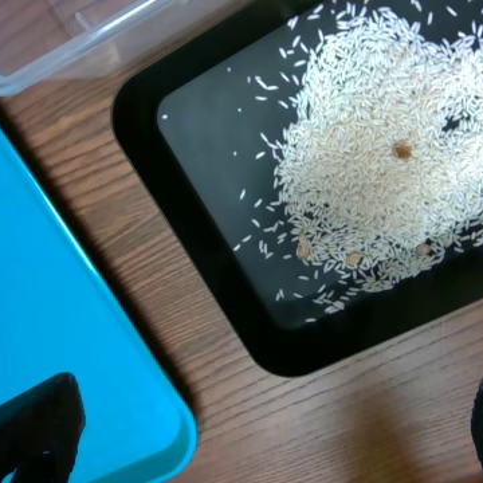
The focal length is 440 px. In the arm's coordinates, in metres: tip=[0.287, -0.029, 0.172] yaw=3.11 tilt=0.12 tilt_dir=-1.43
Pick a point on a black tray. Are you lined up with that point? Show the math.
Black tray: at (293, 348)
Spot straight below the gripper: (283, 207)
Error right in the image ≈ 0.008 m
Error up in the image ≈ -0.092 m
Image right, in the arm's axes = (cos(yaw), sin(yaw)) = (cos(3.11), sin(3.11)) = (-1.000, 0.032)
Image up, in the arm's axes = (-sin(yaw), cos(yaw)) = (-0.032, -1.000)
Move = error right × image right + error up × image up = 0.008 × (-1.000, 0.032) + (-0.092) × (-0.032, -1.000) = (-0.005, 0.092) m
Target = tip + move = (0.287, -0.029) + (-0.005, 0.092) = (0.282, 0.063) m
Length of the move = √((-0.005)² + 0.092²) = 0.092 m
Lined up (within 0.02 m)? 0.092 ≥ 0.02, so no
